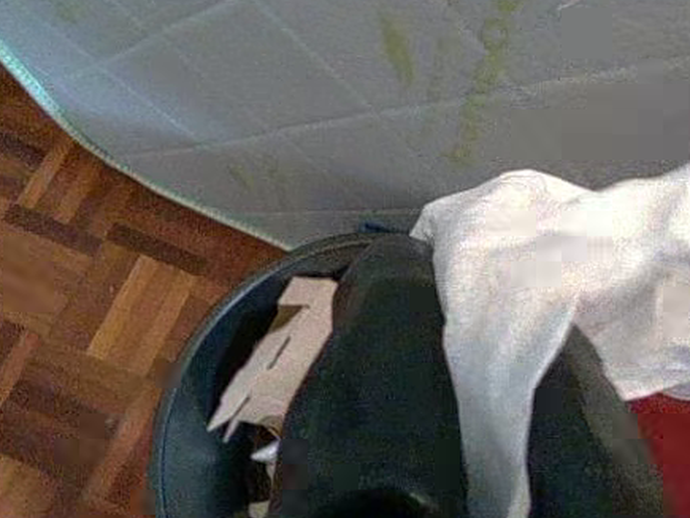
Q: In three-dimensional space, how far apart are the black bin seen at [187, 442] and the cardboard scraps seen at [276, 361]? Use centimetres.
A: 8.0 cm
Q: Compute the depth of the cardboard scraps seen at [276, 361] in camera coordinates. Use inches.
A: 19.0 in
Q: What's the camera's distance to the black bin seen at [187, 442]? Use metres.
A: 0.462 m
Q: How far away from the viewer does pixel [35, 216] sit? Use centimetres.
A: 78.7 cm
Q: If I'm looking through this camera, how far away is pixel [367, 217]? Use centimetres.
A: 52.4 cm
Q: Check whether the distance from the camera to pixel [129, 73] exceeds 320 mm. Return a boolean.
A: True
